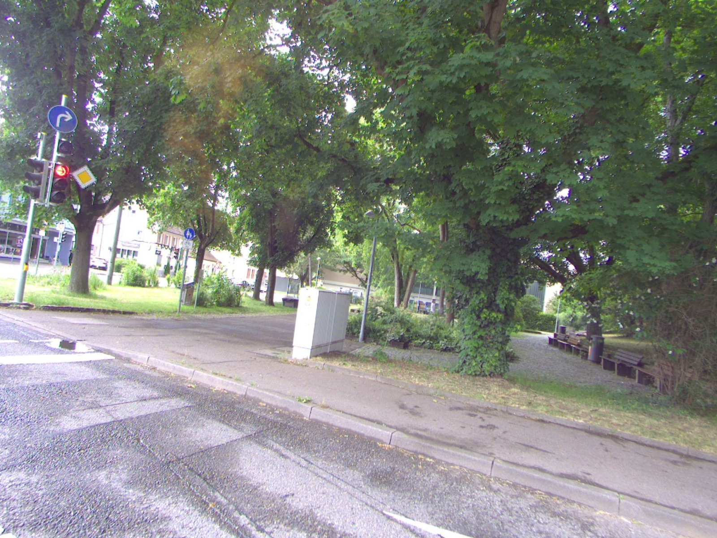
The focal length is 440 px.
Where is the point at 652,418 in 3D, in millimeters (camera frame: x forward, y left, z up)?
(7187, -4656, -2288)

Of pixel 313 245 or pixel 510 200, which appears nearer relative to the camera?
pixel 510 200

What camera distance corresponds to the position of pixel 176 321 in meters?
13.3

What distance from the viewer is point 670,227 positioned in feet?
21.8

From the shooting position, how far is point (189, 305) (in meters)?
15.4

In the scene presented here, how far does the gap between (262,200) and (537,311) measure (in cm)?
3194

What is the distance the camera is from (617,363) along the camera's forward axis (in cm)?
1491

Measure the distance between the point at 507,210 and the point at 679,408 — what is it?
4.98 m

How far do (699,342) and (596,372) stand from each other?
311 inches

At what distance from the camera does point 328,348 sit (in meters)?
9.19

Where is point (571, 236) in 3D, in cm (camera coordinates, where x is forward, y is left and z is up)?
(692, -323, 46)

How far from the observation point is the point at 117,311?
12.6 meters

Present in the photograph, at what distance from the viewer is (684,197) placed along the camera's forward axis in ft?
23.8

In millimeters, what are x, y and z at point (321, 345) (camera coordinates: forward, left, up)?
(8743, 735, -1465)

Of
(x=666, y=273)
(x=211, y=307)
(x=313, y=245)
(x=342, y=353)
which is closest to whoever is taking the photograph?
(x=666, y=273)

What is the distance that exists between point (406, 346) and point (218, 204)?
21.4 meters

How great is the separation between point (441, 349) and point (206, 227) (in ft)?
69.2

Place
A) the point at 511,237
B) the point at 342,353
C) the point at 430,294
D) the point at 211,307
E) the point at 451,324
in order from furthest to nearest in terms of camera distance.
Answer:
the point at 430,294
the point at 451,324
the point at 211,307
the point at 342,353
the point at 511,237

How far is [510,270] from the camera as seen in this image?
858cm

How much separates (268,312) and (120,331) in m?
13.0

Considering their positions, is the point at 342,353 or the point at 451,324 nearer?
the point at 342,353

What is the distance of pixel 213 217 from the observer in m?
30.1
